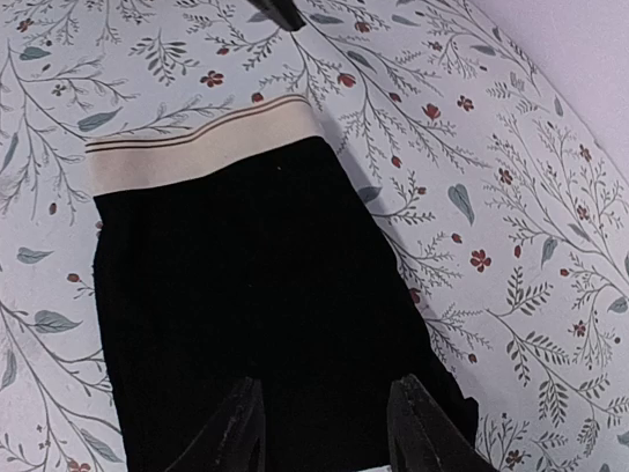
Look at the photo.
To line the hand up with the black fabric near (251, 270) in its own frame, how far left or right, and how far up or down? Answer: Left by 4.0 centimetres and down by 4.6 centimetres
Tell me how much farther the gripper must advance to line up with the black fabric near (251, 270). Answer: 11.7 centimetres
